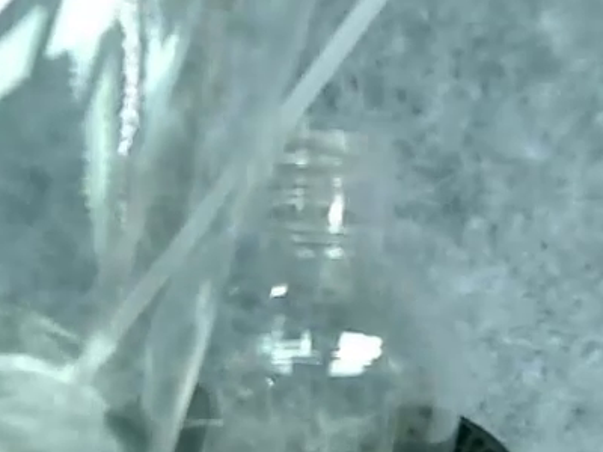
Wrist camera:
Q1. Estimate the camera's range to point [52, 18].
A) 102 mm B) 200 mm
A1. A)

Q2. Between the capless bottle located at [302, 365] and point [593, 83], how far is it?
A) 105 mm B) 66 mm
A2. B)

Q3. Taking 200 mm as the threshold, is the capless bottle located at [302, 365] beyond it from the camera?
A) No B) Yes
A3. A)

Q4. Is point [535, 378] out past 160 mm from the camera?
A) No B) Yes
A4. A)

